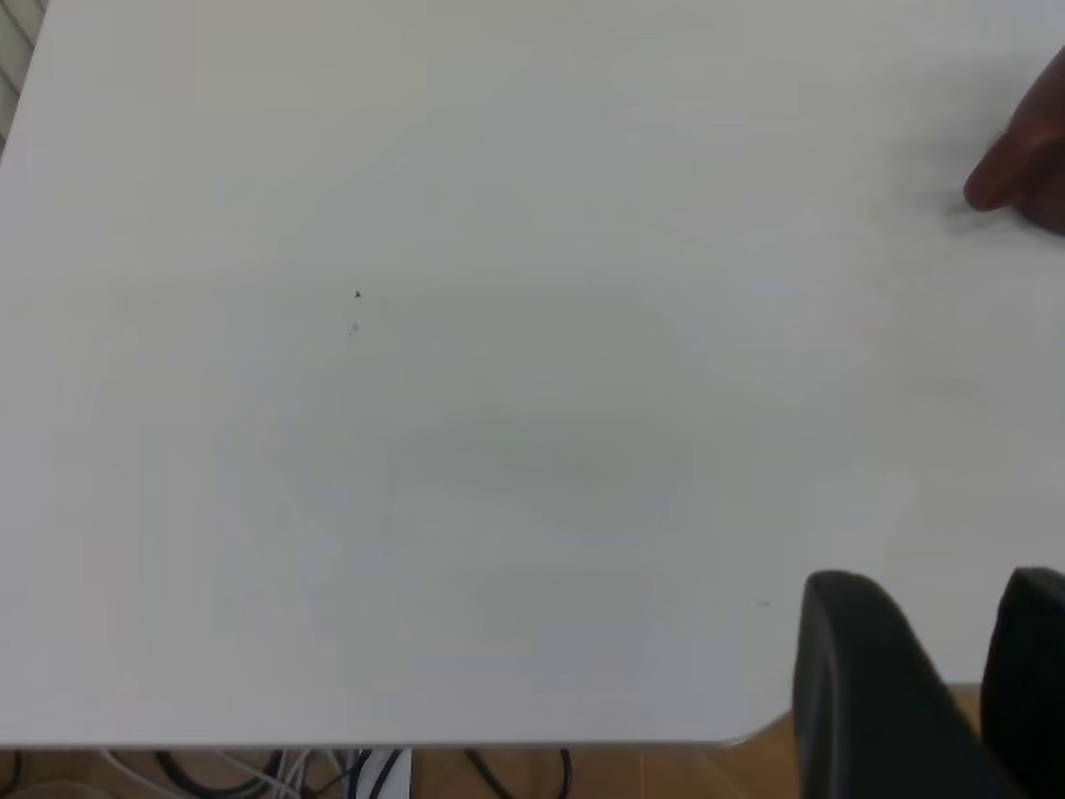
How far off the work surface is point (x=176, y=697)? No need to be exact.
It's 0cm up.

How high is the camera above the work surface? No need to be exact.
The camera is at 47cm.

